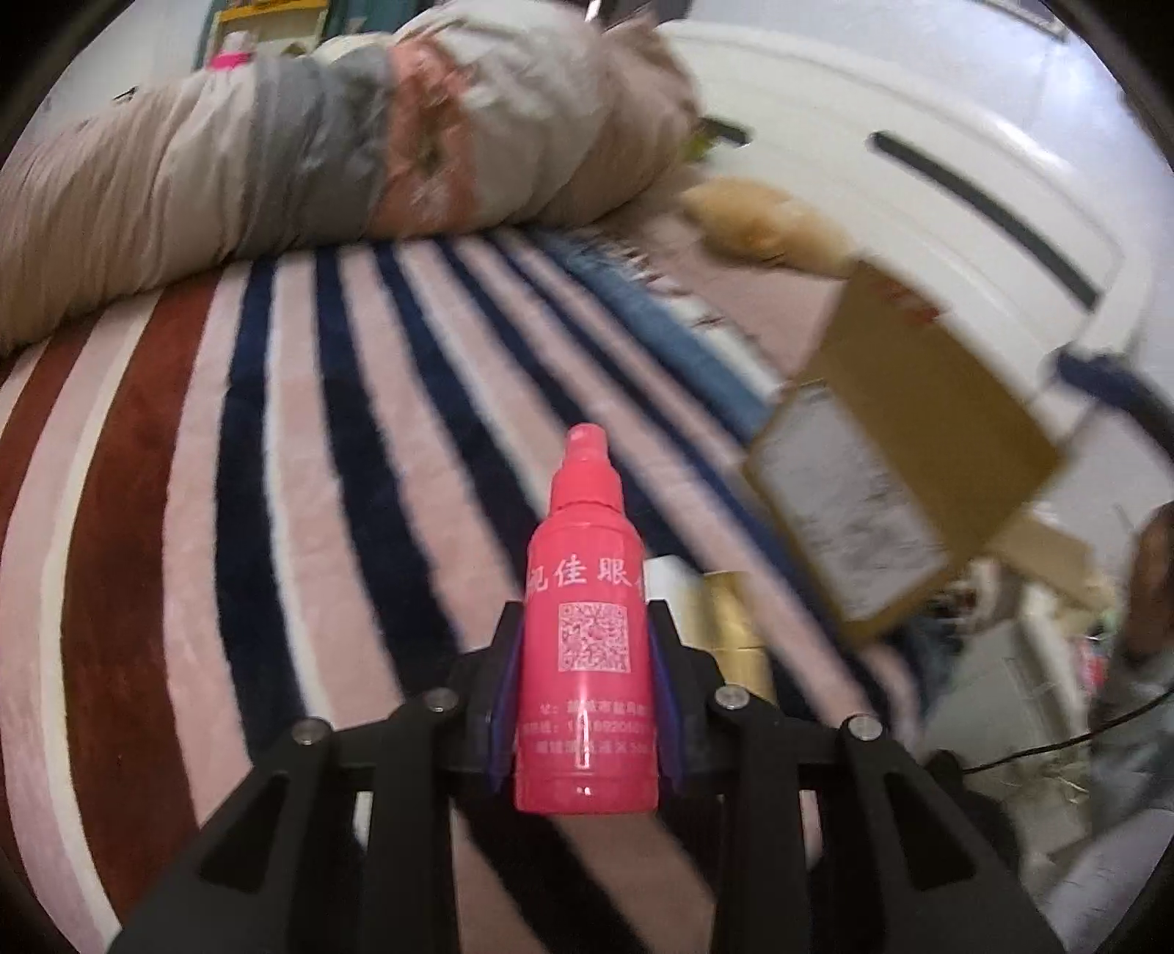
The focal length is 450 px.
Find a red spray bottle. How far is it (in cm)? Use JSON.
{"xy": [585, 704], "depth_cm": 8.6}
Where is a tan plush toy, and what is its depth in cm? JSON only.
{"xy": [743, 216], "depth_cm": 44.5}
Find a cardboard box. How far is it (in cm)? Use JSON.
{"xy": [894, 459], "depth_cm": 19.2}
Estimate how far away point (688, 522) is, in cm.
26.5
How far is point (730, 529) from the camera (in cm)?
27.1
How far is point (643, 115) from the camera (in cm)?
42.4
